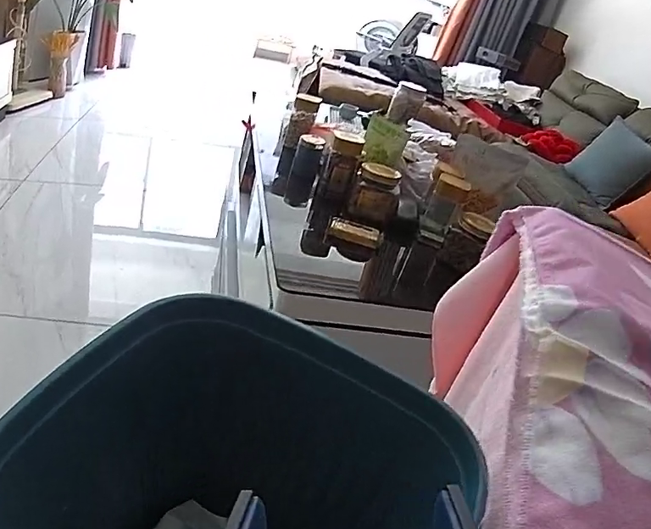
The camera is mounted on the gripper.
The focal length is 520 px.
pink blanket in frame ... Yes
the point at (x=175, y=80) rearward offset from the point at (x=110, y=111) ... 0.75 meters
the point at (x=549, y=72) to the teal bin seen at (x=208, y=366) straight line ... 3.56 meters
